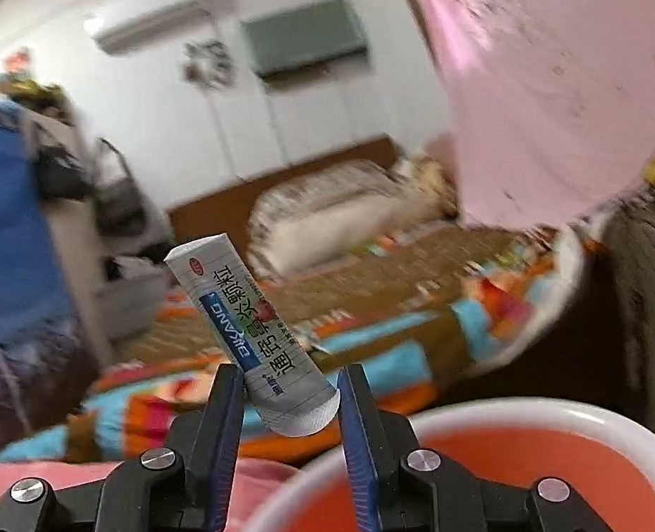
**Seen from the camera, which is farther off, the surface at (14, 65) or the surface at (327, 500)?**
The surface at (14, 65).

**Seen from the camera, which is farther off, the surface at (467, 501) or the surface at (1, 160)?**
The surface at (1, 160).

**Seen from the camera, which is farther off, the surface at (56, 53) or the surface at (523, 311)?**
The surface at (56, 53).

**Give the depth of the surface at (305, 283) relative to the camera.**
1.65 m.

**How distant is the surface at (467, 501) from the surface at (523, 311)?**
0.62 m.

